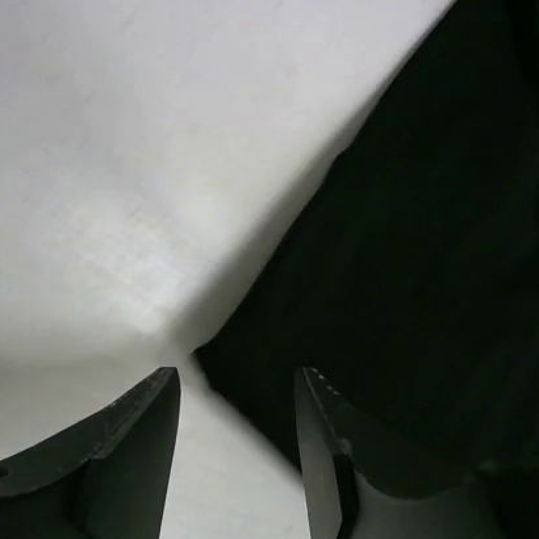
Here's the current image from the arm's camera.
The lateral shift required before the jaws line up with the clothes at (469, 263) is twelve centimetres to the right.
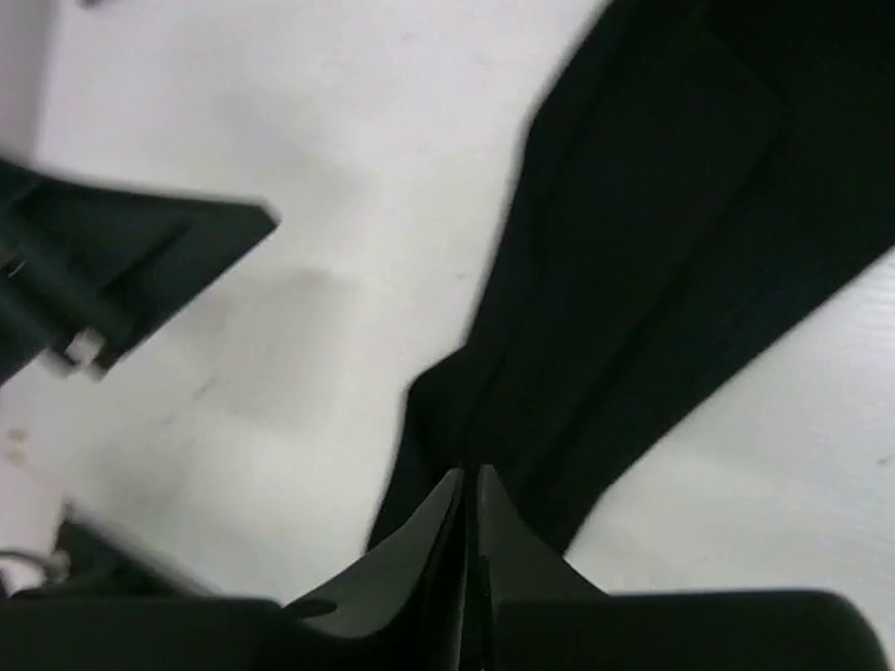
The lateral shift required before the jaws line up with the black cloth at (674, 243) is eight centimetres to the right.
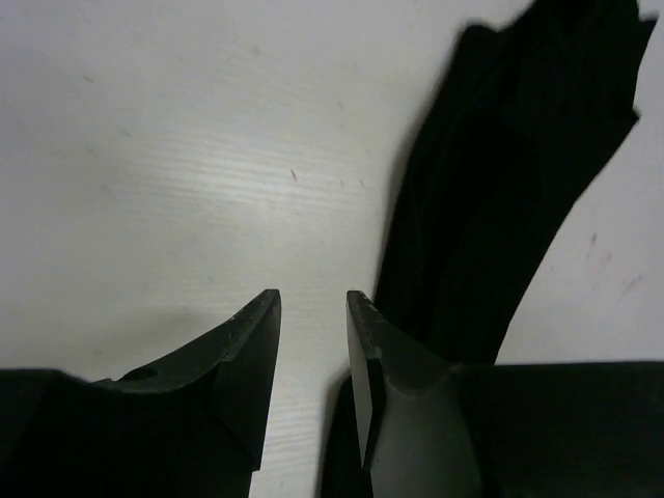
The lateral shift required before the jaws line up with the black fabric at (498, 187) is thirteen centimetres to the right.
